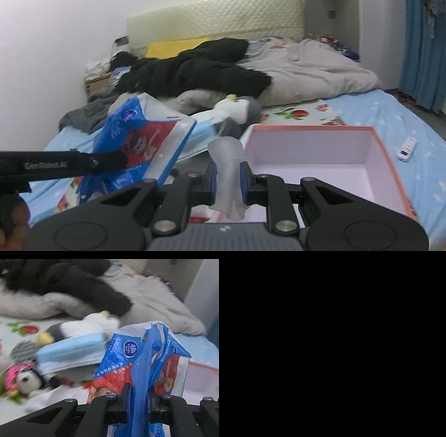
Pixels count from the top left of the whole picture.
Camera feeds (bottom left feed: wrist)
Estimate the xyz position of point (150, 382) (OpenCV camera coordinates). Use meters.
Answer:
(0.030, 0.026, 0.136)

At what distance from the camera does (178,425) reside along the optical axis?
6.8cm

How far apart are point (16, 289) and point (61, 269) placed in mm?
216

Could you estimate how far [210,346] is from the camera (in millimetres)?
997

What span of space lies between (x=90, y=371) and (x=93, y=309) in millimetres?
285

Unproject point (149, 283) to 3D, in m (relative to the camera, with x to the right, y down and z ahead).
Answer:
(0.287, -0.478, 1.302)

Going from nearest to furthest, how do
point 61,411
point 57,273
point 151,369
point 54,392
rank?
1. point 61,411
2. point 151,369
3. point 54,392
4. point 57,273

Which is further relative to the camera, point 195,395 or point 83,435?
point 195,395

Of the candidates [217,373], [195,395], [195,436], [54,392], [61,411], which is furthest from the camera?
[195,395]

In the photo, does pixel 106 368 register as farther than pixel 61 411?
Yes

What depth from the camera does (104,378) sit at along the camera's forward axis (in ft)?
0.505

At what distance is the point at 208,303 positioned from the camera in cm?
211.0

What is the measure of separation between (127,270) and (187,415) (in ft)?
4.459

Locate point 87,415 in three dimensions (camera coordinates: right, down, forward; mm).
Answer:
(-11, 31, 83)

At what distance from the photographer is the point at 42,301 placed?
0.692 meters

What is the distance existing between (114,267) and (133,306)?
0.538 m

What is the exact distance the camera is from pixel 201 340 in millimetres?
1027

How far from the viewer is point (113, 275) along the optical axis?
1.159 m

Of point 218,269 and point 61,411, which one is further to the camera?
point 218,269

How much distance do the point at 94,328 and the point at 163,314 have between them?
55.0cm

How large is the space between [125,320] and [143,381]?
69.7 centimetres

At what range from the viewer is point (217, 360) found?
87.2 centimetres

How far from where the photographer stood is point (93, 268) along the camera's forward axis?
940 mm
